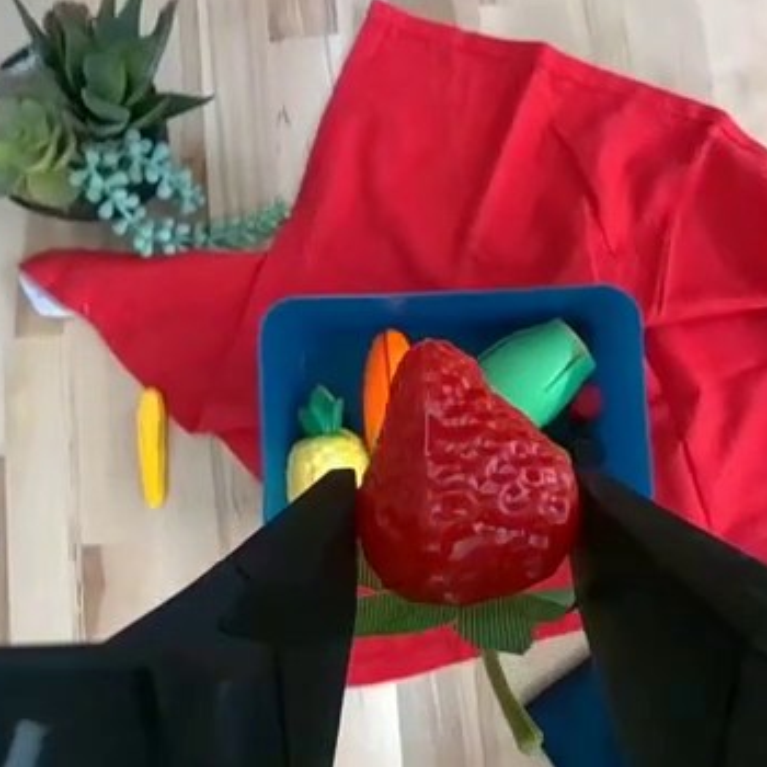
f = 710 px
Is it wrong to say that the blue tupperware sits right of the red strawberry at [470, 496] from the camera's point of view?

Yes

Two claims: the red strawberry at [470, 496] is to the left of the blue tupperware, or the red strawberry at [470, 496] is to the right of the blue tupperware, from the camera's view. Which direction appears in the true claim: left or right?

Right

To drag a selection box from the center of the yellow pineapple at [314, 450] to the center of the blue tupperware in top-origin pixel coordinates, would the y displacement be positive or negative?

Negative

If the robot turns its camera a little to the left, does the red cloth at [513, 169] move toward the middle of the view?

No

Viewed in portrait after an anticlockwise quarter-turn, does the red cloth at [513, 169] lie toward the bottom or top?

Top

